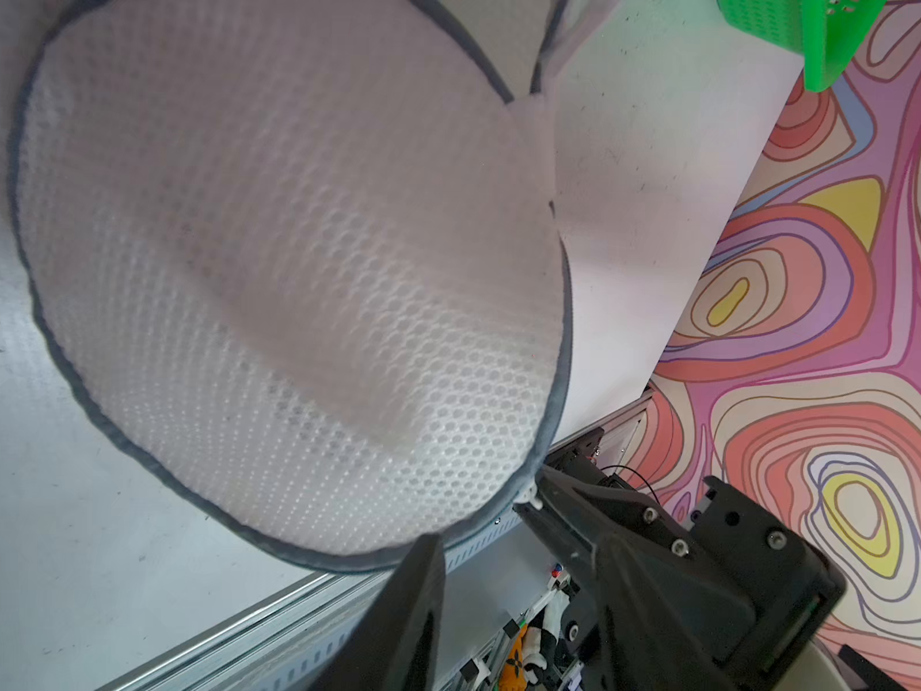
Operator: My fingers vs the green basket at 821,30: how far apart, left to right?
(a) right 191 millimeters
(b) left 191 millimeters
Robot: (a)
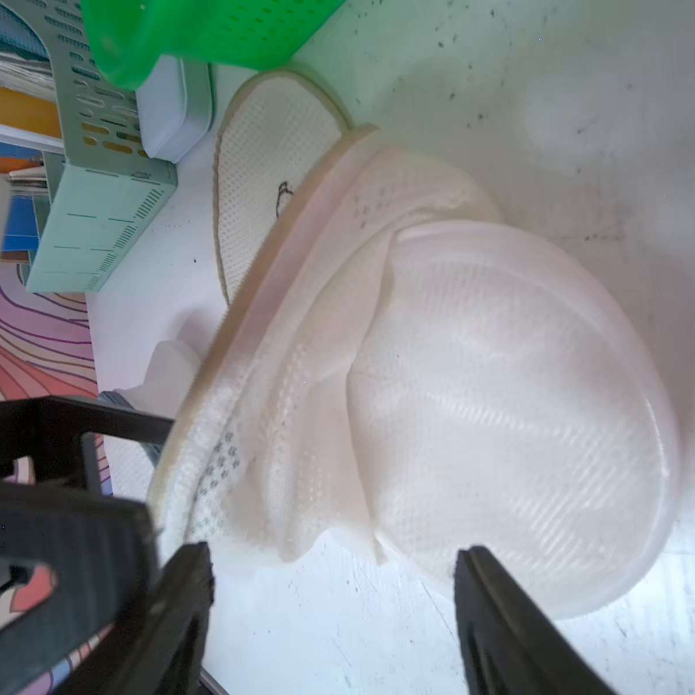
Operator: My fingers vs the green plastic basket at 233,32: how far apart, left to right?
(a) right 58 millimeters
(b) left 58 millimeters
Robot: (b)
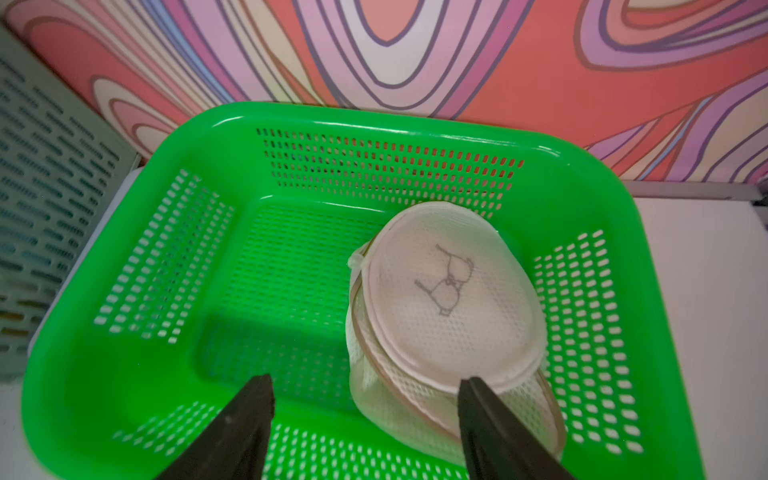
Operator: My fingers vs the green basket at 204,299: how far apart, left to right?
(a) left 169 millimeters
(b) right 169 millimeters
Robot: (a)
